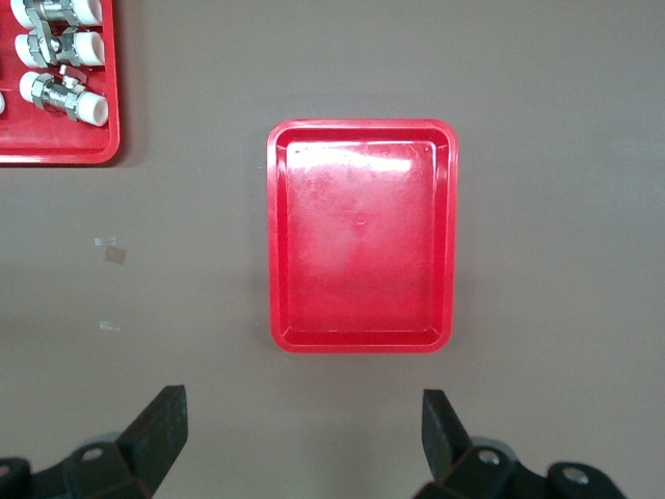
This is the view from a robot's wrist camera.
> The spot at <102, 120> is how far from the camera?
roughly 21.9 inches
> Camera-to-spot at <402, 242> range?
roughly 23.5 inches
> What is the depth value of the spot at <60, 418>?
roughly 25.0 inches
> What depth would a depth sensor at the camera report for the spot at <261, 254>?
roughly 23.7 inches
